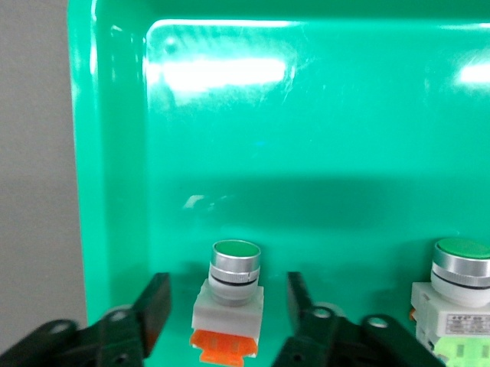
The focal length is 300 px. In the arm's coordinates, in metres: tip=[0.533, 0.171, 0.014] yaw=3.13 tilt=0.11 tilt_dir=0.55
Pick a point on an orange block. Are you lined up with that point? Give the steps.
Orange block: at (230, 295)
Spot straight below the gripper: (228, 298)
Error right in the image ~ 0.002 m
Error up in the image ~ 0.005 m
Image right, in the arm's axes = (cos(yaw), sin(yaw)) = (cos(3.13), sin(3.13)) = (-1.000, 0.012)
Image up, in the arm's axes = (-sin(yaw), cos(yaw)) = (-0.012, -1.000)
Move = error right * image right + error up * image up = 0.002 * (-1.000, 0.012) + 0.005 * (-0.012, -1.000) = (-0.002, -0.005) m
Target = tip + move = (0.533, 0.171) + (-0.002, -0.005) = (0.531, 0.166) m
Distance to move = sqrt((-0.002)**2 + (-0.005)**2) = 0.005 m
Lined up (within 0.02 m)? 0.005 < 0.02, so yes
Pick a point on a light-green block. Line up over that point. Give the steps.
Light-green block: at (462, 352)
Spot straight below the gripper: (228, 298)
Error right in the image ~ 0.120 m
Error up in the image ~ -0.022 m
Image right, in the arm's axes = (cos(yaw), sin(yaw)) = (cos(3.13), sin(3.13)) = (-1.000, 0.012)
Image up, in the arm's axes = (-sin(yaw), cos(yaw)) = (-0.012, -1.000)
Move = error right * image right + error up * image up = 0.120 * (-1.000, 0.012) + (-0.022) * (-0.012, -1.000) = (-0.120, 0.023) m
Target = tip + move = (0.533, 0.171) + (-0.120, 0.023) = (0.413, 0.194) m
Distance to move = sqrt((-0.120)**2 + 0.023**2) = 0.122 m
Lined up before the move (within 0.02 m)? 0.122 >= 0.02, so no
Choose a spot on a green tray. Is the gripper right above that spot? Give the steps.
Green tray: at (115, 153)
Spot straight below the gripper: (228, 298)
Error right in the image ~ -0.060 m
Error up in the image ~ 0.081 m
Image right, in the arm's axes = (cos(yaw), sin(yaw)) = (cos(3.13), sin(3.13)) = (-1.000, 0.012)
Image up, in the arm's axes = (-sin(yaw), cos(yaw)) = (-0.012, -1.000)
Move = error right * image right + error up * image up = -0.060 * (-1.000, 0.012) + 0.081 * (-0.012, -1.000) = (0.059, -0.082) m
Target = tip + move = (0.533, 0.171) + (0.059, -0.082) = (0.592, 0.089) m
Distance to move = sqrt(0.059**2 + (-0.082)**2) = 0.101 m
Lined up (within 0.02 m)? 0.101 >= 0.02, so no
